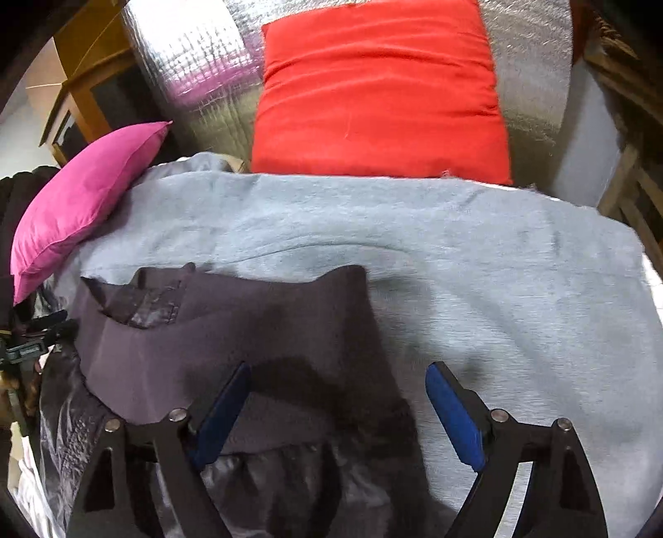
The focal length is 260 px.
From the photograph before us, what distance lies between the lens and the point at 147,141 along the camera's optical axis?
32.3 centimetres

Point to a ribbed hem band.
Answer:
[232,332]

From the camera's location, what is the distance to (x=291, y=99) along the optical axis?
27.7cm

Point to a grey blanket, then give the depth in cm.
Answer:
[455, 248], 19.0 cm

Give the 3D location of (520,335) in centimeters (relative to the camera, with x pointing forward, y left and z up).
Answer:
(14.4, -13.1, -3.2)

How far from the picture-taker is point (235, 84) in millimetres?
396

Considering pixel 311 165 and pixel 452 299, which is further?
pixel 311 165

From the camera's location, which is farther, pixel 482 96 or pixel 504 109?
pixel 504 109

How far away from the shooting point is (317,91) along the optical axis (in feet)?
0.85

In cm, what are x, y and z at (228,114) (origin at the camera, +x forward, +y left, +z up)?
(48.0, 26.3, 43.6)

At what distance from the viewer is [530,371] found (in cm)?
13.0

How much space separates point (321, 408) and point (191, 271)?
172 mm

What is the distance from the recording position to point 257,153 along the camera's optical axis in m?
0.31

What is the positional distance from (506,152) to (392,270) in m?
0.23

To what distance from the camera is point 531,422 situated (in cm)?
11.2

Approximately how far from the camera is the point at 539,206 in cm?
18.9

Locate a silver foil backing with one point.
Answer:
(199, 54)

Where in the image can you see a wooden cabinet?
[79, 95]

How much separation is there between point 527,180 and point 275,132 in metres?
0.50

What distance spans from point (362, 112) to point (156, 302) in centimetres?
30.0

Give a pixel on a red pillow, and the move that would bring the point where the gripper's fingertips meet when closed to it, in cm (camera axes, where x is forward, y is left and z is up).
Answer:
(373, 90), offset (10.5, -4.6, 27.7)

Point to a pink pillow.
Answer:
[83, 194]

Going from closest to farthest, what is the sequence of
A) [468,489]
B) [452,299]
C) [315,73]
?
[468,489] → [452,299] → [315,73]
